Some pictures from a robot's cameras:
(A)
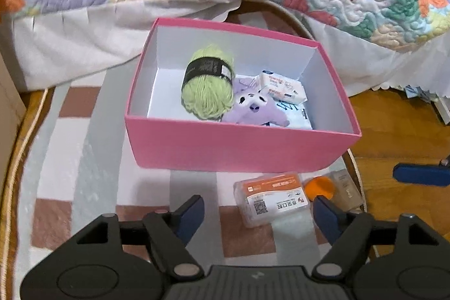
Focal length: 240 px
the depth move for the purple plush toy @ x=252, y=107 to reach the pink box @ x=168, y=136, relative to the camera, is closer
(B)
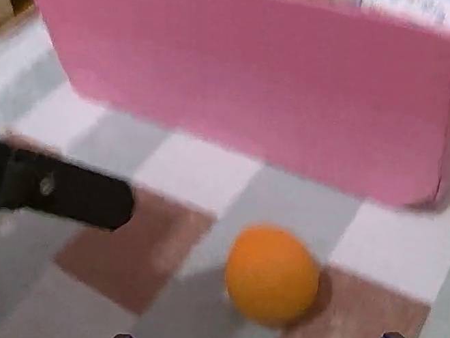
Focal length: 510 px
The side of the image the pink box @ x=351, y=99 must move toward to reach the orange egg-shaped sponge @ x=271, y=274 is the left.
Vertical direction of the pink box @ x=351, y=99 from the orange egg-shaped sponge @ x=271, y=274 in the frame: up
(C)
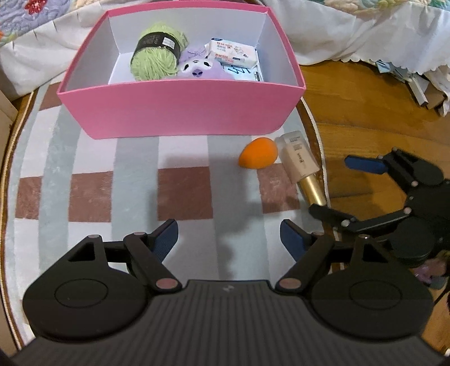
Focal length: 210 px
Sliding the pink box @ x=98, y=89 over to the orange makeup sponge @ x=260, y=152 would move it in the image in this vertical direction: down.
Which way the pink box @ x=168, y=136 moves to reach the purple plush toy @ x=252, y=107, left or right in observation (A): right.
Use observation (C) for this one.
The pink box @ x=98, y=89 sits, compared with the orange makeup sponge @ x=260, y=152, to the left in the photo.
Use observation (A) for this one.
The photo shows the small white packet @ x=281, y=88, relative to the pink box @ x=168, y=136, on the right.
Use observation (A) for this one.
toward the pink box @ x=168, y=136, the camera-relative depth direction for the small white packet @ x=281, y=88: closer
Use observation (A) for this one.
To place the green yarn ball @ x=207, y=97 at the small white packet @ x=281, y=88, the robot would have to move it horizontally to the right in the image.
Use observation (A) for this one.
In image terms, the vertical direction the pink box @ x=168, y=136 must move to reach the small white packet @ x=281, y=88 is up.
